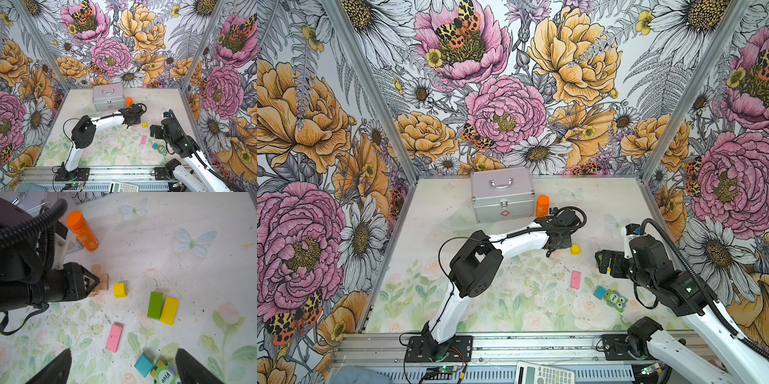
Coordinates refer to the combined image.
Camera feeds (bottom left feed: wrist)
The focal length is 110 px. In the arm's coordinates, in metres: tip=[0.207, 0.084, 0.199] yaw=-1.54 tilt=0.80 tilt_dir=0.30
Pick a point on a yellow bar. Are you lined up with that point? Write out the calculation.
Yellow bar: pixel (168, 310)
Spot straight below the gripper: (142, 337)
Offset right in the image ~ 0.069 m
Offset up in the image ~ 0.059 m
Image right, in the arm's axes = (cos(yaw), sin(yaw)) = (cos(-1.54), sin(-1.54)) = (0.031, -1.000)
Image up, in the arm's axes = (-sin(yaw), cos(yaw)) = (1.000, 0.031)
Move = offset right * image right + offset up * image up = 0.069 * (0.031, -1.000) + 0.059 * (1.000, 0.031) = (0.061, -0.067) m
Goal = tip + move = (0.207, 0.084) + (0.061, -0.067) = (0.268, 0.017) m
Length of the move = sqrt(0.061**2 + (-0.067)**2) = 0.091 m
Lined up (within 0.02 m)? 0.091 >= 0.02, so no
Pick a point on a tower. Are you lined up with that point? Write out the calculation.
Tower: pixel (103, 280)
Spot straight below the gripper: (142, 337)
Offset right in the image ~ -0.109 m
Offset up in the image ~ 0.155 m
Image right, in the arm's axes = (cos(yaw), sin(yaw)) = (cos(-1.54), sin(-1.54)) = (0.031, -1.000)
Image up, in the arm's axes = (-sin(yaw), cos(yaw)) = (1.000, 0.031)
Move = offset right * image right + offset up * image up = -0.109 * (0.031, -1.000) + 0.155 * (1.000, 0.031) = (0.152, 0.114) m
Goal = tip + move = (0.207, 0.084) + (0.152, 0.114) = (0.359, 0.198) m
Length of the move = sqrt(0.152**2 + 0.114**2) = 0.190 m
Lined up (within 0.02 m)? 0.190 >= 0.02, so no
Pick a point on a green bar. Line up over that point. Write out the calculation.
Green bar: pixel (155, 305)
Spot straight below the gripper: (142, 337)
Offset right in the image ~ 0.037 m
Offset up in the image ~ 0.072 m
Image right, in the arm's axes = (cos(yaw), sin(yaw)) = (cos(-1.54), sin(-1.54)) = (0.031, -1.000)
Image up, in the arm's axes = (-sin(yaw), cos(yaw)) = (1.000, 0.031)
Move = offset right * image right + offset up * image up = 0.037 * (0.031, -1.000) + 0.072 * (1.000, 0.031) = (0.073, -0.035) m
Goal = tip + move = (0.207, 0.084) + (0.073, -0.035) = (0.280, 0.049) m
Length of the move = sqrt(0.073**2 + (-0.035)**2) = 0.081 m
Lined up already (within 0.02 m)? 0.081 >= 0.02, so no
